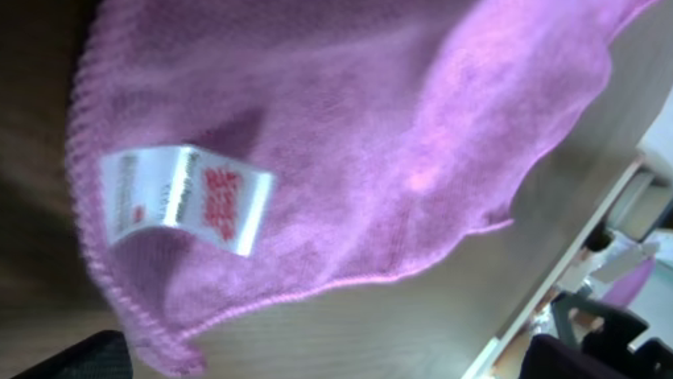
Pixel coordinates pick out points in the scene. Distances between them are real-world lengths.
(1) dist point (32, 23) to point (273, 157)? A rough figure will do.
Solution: The direct distance between point (32, 23) and point (273, 157) works out to 62mm.
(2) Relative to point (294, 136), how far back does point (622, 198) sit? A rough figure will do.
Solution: In this image, point (622, 198) is behind point (294, 136) by roughly 1102mm.
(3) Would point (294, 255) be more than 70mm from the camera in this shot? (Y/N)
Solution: Y.
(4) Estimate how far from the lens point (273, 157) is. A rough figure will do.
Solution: The camera depth at point (273, 157) is 115mm.
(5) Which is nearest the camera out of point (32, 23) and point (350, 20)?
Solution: Between point (350, 20) and point (32, 23), the nearer to the camera turns out to be point (32, 23).
